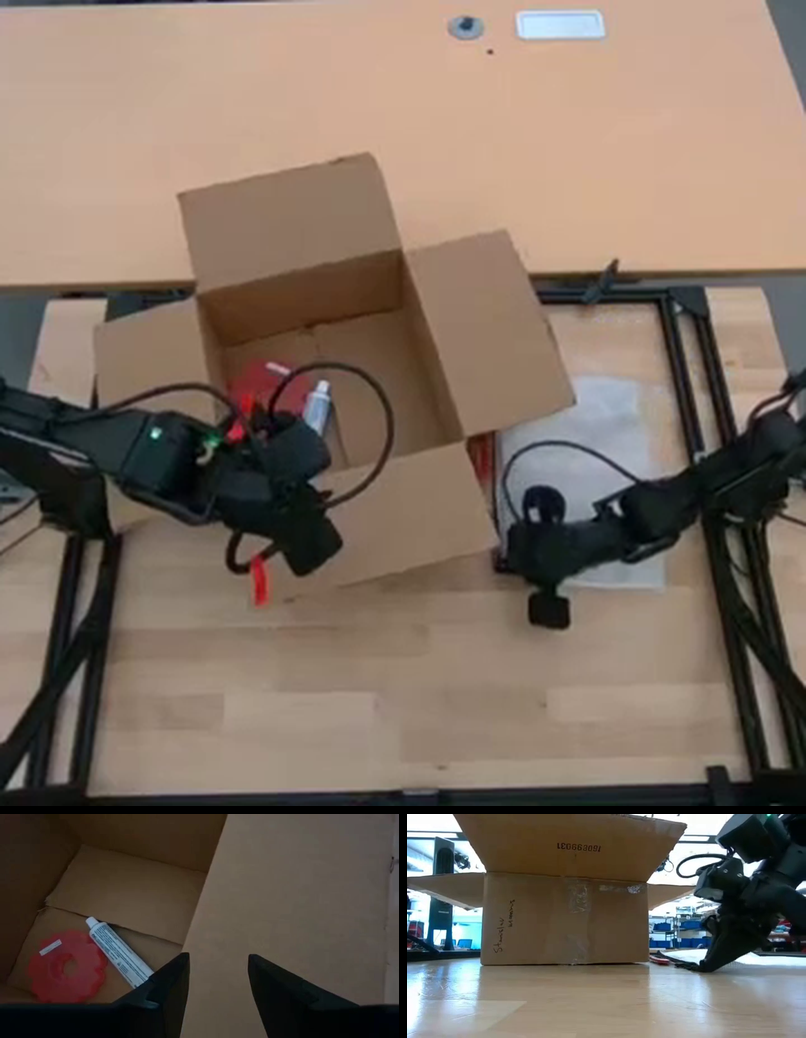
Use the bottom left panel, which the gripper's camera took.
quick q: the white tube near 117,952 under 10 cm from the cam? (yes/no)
No

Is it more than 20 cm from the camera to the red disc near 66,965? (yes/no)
Yes

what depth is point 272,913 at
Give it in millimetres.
Looks like 186 mm.

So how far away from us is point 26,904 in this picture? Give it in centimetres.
It's 34.5 cm away.

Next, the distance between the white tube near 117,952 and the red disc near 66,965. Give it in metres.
The distance is about 0.089 m.

